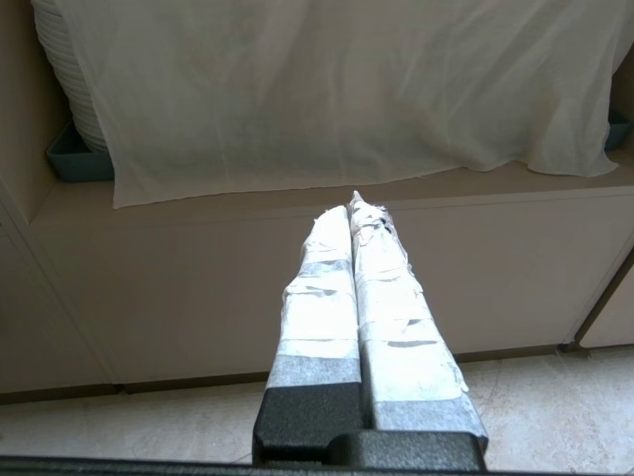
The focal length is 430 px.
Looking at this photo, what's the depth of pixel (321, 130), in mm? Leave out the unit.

528

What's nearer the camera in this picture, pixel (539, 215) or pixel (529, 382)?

pixel (539, 215)

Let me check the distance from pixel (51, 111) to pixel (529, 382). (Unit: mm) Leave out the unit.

863

